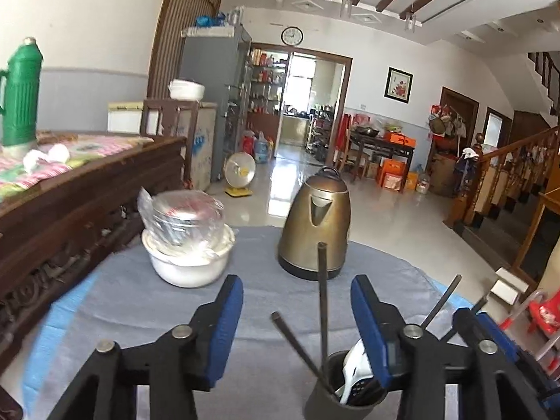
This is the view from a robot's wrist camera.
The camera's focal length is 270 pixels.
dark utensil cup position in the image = (339, 408)
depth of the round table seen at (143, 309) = 36.4 centimeters
